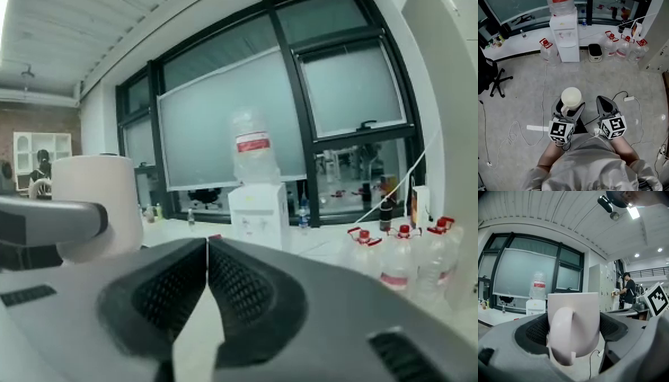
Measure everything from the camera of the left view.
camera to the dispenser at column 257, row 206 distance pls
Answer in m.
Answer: About 0.968 metres from the camera.
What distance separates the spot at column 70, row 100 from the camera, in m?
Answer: The spot at column 70, row 100 sits about 1.799 metres away.
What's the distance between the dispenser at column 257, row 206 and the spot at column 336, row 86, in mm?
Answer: My estimate is 1145 millimetres.
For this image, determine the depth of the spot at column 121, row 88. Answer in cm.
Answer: I'd estimate 202.5 centimetres.
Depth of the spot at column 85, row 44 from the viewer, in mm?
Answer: Roughly 1102 millimetres from the viewpoint.
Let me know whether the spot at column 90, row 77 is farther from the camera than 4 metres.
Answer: No.
